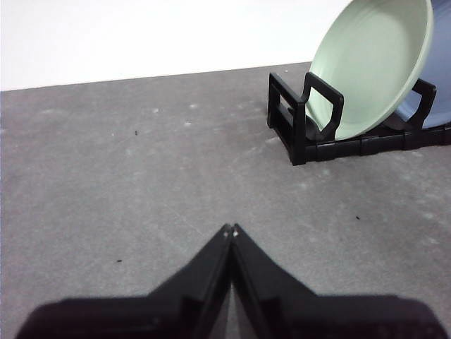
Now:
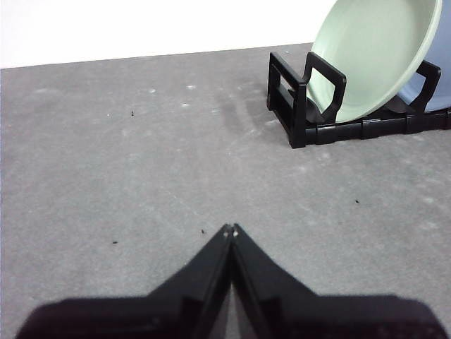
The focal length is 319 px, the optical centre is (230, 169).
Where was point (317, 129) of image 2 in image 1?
[317, 146]
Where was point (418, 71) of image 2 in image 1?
[414, 89]
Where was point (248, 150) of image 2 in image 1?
[249, 167]
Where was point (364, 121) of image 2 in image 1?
[363, 138]
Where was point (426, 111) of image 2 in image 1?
[424, 127]
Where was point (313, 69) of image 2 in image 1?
[312, 88]
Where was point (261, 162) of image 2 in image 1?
[263, 180]
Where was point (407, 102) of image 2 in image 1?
[405, 119]
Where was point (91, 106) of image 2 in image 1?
[96, 126]
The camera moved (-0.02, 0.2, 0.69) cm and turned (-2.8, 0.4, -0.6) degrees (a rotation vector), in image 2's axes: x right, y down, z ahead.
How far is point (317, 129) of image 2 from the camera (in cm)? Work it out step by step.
Same point in image 1: (317, 146)
Lens distortion: small
Corrected for the turn = (317, 146) rotated by (2.8, -0.4, 0.6) degrees = (315, 131)
Parallax in x = 315 − 317 = -2 px, too small to triangulate
Estimated depth ≈ 37.4 cm
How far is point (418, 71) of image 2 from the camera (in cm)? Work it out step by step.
Same point in image 1: (414, 89)
Lens distortion: small
Corrected for the turn = (414, 89) rotated by (2.8, -0.4, 0.6) degrees = (414, 75)
Parallax in x = 414 − 418 = -4 px, too small to triangulate
Estimated depth ≈ 39.1 cm
